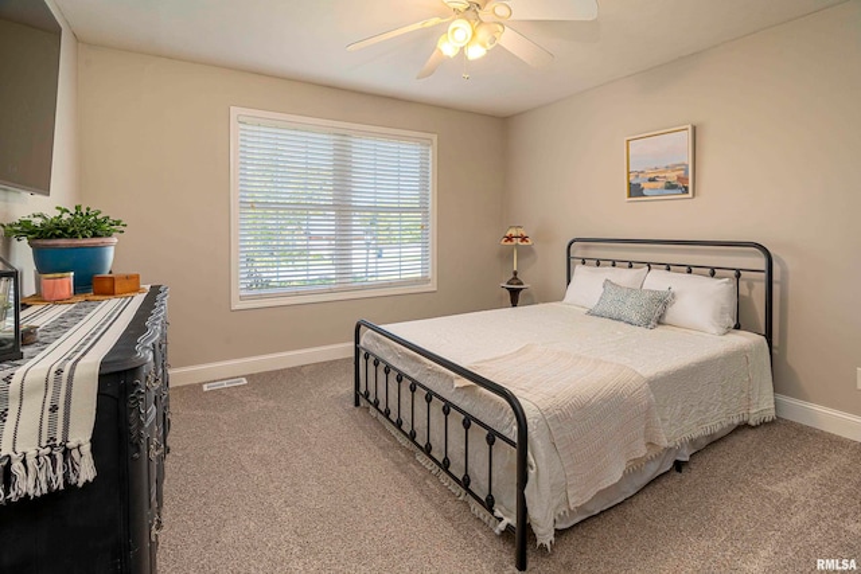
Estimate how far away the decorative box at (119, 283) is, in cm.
182.1
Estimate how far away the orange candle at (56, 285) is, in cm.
165.5
